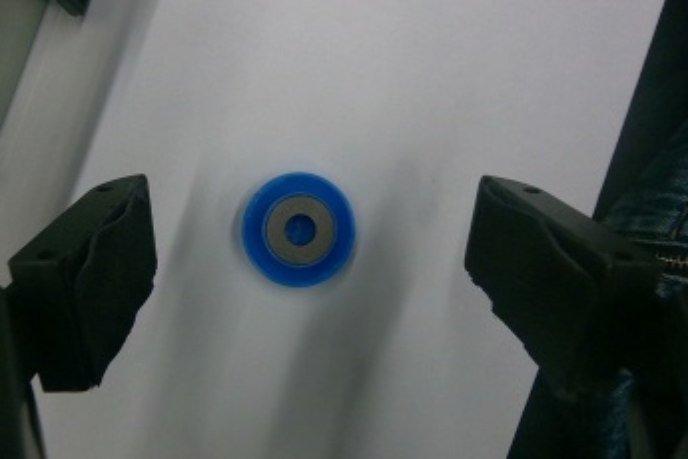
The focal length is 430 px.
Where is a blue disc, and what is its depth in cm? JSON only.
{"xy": [300, 232], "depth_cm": 11.3}
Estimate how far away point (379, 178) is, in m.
0.120
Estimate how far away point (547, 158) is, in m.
0.125
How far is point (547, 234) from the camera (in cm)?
7.3
